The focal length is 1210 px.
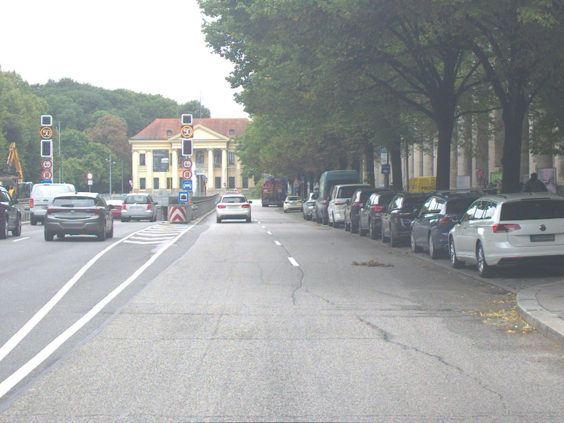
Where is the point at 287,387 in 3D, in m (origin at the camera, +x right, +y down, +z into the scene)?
(0.05, 1.36, 9.38)

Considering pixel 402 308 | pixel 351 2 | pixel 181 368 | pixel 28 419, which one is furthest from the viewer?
pixel 351 2

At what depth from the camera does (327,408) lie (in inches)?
332

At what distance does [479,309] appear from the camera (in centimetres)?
1571

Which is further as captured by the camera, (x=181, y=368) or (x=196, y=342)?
(x=196, y=342)

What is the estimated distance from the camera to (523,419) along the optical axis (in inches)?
319

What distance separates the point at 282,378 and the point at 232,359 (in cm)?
117

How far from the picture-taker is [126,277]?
66.5ft

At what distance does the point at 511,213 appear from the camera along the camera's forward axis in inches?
819

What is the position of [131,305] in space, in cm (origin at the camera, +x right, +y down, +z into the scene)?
(-192, 120, 1542)

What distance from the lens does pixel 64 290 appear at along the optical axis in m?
17.7

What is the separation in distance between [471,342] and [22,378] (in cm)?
474

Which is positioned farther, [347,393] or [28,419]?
[347,393]

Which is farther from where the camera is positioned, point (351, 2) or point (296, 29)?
point (296, 29)

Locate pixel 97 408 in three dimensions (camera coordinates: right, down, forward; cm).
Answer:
(-128, 135, 835)

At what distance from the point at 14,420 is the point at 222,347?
3.90m

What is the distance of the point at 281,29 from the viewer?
21.7 m

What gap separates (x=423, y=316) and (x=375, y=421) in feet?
22.3

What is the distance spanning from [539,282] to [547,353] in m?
8.29

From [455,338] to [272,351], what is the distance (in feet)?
7.43

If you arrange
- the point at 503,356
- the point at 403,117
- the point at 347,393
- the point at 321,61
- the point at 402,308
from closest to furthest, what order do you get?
1. the point at 347,393
2. the point at 503,356
3. the point at 402,308
4. the point at 321,61
5. the point at 403,117

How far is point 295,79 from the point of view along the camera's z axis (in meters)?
32.4

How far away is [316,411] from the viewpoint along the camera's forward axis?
8330 mm
